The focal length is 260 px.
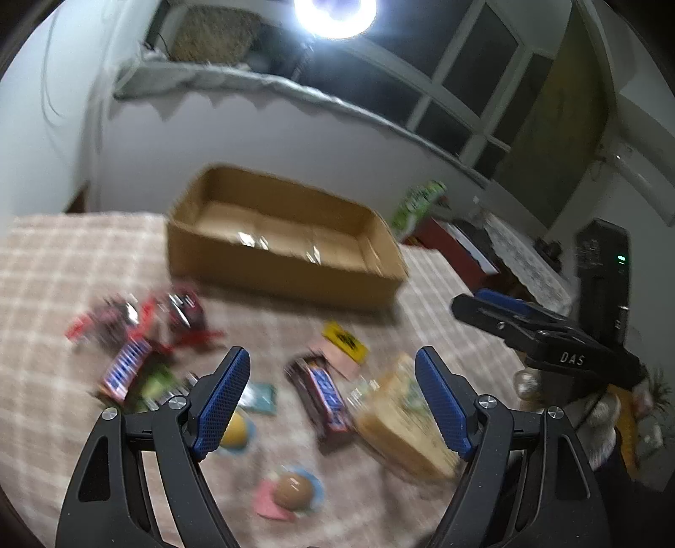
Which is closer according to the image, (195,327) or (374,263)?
(195,327)

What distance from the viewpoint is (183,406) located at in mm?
69

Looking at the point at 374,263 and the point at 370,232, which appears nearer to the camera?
the point at 374,263

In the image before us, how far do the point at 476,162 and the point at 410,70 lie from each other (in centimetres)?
108.0

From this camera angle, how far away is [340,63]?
3.552 feet

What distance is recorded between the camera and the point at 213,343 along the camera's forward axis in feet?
0.690

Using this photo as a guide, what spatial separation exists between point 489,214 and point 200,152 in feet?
4.385

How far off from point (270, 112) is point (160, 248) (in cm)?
52.6

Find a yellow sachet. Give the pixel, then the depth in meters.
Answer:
(344, 342), 0.270 meters

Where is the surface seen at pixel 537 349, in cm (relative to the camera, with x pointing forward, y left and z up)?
(10.9, -11.5, -3.9)

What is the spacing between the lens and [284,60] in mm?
896

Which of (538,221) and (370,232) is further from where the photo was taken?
(538,221)

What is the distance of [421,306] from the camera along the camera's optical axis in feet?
1.310

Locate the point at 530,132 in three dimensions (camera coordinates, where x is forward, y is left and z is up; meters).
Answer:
(0.826, -0.957, 0.718)

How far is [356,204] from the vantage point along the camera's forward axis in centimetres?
38.7

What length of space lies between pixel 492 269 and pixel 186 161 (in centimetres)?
110.5

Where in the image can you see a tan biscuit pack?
[401,426]

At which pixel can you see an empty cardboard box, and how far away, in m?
[278,261], 0.227 m

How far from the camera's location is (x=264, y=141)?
63.0 centimetres

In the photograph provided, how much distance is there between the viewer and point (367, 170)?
32.60 inches

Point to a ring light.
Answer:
(335, 15)
